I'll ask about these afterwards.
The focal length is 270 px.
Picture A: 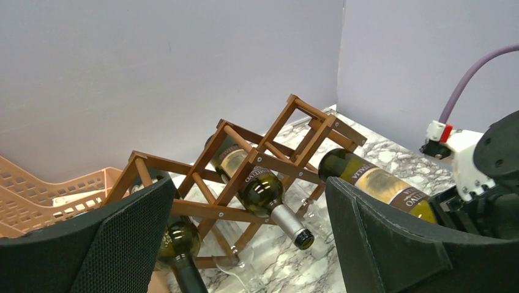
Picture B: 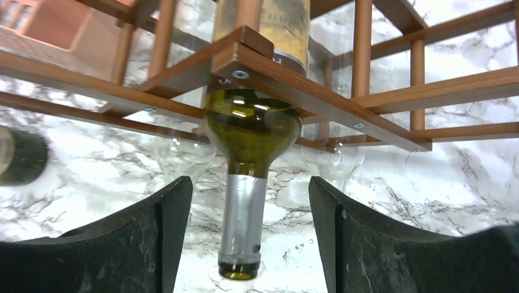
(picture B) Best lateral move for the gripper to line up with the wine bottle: left.
